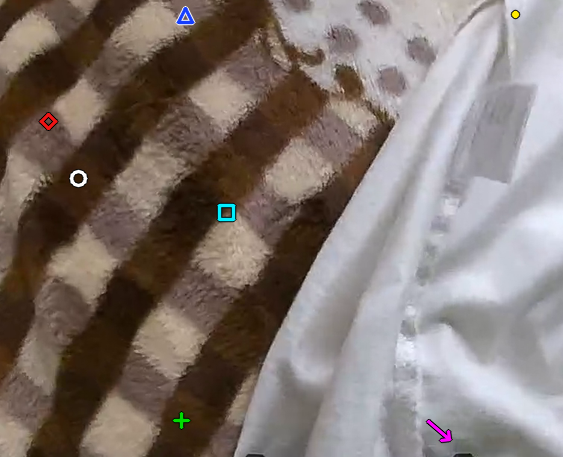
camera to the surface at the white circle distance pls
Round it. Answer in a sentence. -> The camera is separated from the surface at the white circle by 5 inches.
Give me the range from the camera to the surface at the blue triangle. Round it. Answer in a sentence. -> The z-distance from the camera to the surface at the blue triangle is 5 inches.
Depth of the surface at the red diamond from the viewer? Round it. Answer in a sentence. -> The surface at the red diamond has a depth from the camera of 5 inches.
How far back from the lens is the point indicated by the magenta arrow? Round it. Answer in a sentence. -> The point indicated by the magenta arrow is at a depth of 4 inches.
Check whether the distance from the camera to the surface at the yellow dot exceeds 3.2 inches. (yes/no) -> Yes.
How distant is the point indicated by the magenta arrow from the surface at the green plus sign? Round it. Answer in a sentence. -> Measured in 3D, the distance from the surface at the green plus sign to the point indicated by the magenta arrow is 3 inches.
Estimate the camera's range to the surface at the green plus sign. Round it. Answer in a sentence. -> In camera coordinates, the surface at the green plus sign has a depth of 5 inches.
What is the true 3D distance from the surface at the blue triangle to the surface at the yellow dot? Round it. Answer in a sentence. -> distance from the surface at the blue triangle to the surface at the yellow dot is roughly 4 inches
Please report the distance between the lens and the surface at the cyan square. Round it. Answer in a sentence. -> The estimated depth of the surface at the cyan square from the camera is 5 inches.
